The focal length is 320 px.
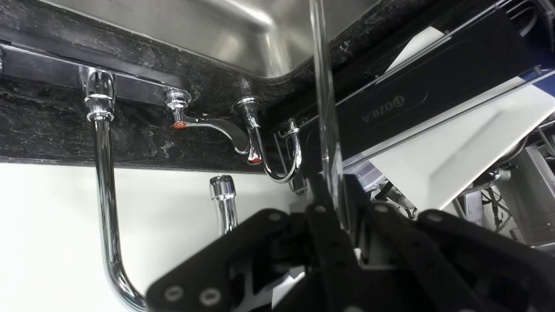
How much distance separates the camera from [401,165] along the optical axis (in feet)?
1.447

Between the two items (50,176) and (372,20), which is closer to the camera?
(50,176)

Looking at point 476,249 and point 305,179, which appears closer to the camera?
point 476,249

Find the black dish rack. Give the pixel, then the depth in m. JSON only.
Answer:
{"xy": [416, 104], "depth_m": 0.422}

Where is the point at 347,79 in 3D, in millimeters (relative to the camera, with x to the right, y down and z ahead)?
(109, -120, 492)

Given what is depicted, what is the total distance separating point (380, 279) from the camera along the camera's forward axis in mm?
91

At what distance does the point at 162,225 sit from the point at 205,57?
24.4 cm

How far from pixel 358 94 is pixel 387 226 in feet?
1.296

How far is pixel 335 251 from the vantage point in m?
0.094

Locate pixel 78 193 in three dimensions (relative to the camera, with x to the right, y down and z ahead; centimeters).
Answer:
(-24.6, 4.5, 39.4)

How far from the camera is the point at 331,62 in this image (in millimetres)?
503

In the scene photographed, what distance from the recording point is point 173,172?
0.494 m

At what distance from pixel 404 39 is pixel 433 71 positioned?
2.48 inches

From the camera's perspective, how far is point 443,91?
40.0 centimetres

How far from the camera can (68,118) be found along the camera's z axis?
0.400m

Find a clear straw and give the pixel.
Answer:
(323, 87)

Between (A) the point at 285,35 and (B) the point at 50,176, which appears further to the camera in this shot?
(A) the point at 285,35

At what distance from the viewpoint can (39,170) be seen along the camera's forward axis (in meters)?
0.370

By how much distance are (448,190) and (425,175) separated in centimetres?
3.4
